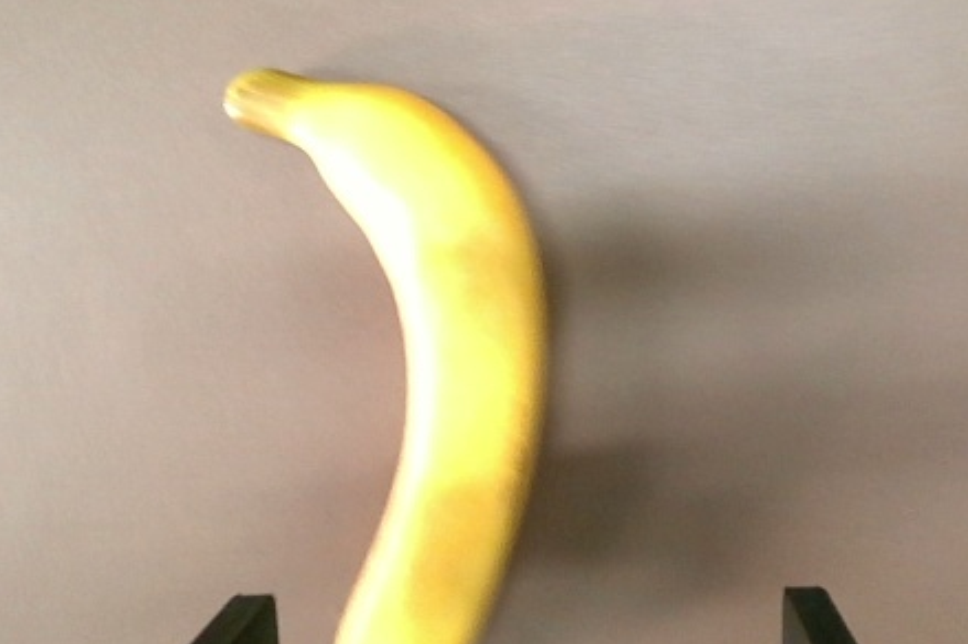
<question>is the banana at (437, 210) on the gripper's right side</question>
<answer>No.</answer>
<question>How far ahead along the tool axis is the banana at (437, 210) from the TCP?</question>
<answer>5.5cm in the pointing direction.</answer>
